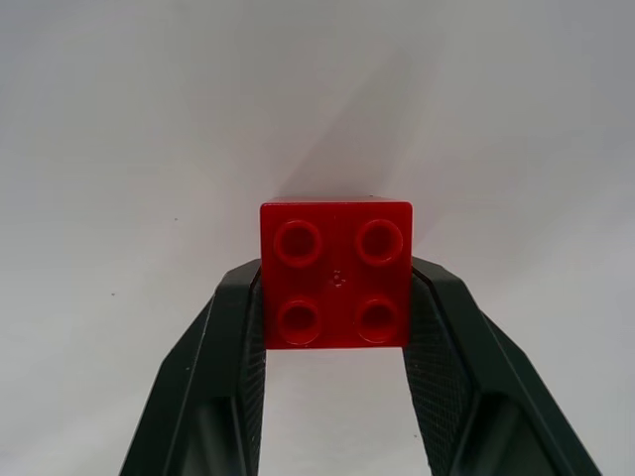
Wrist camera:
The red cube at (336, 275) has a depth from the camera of 8.2 centimeters.
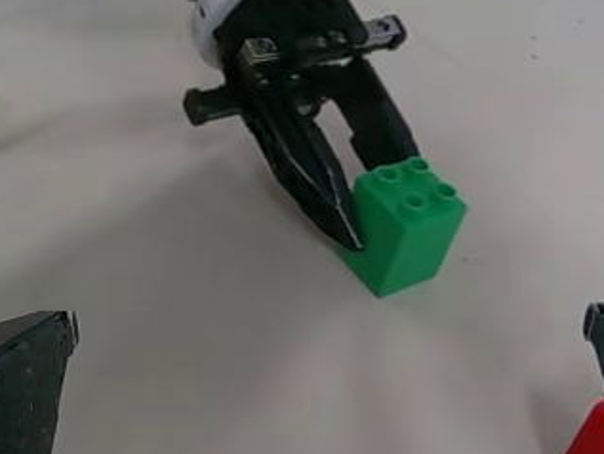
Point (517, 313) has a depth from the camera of 29.1 centimeters.
